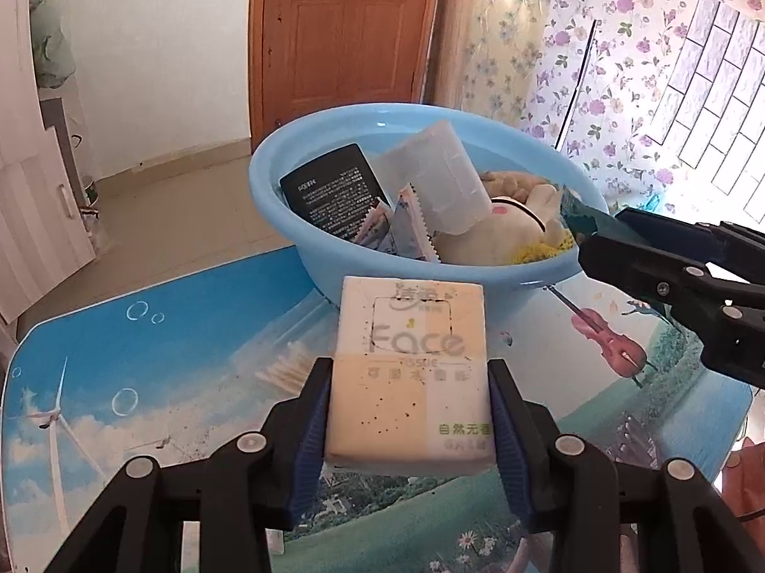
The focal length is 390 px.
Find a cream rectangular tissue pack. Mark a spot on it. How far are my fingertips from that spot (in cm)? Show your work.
Where the fingertips would meet: at (406, 369), depth ≈ 13.1 cm
Cream rectangular tissue pack: at (410, 397), depth ≈ 10.2 cm
Ahead = object depth - fingertip depth = 10.2 - 13.1 = -2.9 cm
Right of the fingertips ≈ 0.1 cm
Down from the fingertips ≈ 0.1 cm
Distance = sqrt(ahead^2 + right^2 + down^2) = sqrt((-2.9)^2 + 0.1^2 + 0.1^2) = 2.9 cm
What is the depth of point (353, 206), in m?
0.251
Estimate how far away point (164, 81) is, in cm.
112.6
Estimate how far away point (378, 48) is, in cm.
158.7
